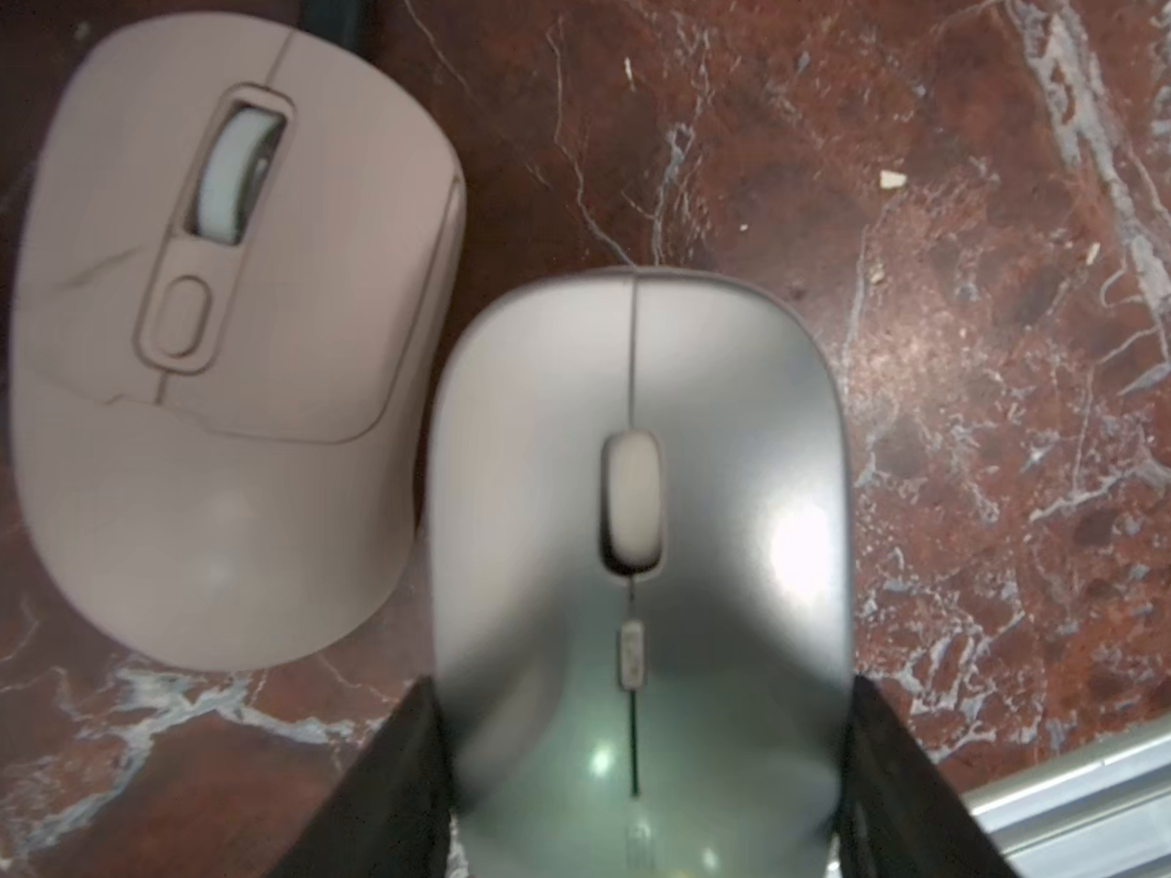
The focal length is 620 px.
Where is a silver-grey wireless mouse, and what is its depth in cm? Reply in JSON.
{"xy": [641, 498], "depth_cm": 7.5}
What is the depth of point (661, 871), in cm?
7.8
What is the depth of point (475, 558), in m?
0.078
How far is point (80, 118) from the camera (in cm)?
8.7
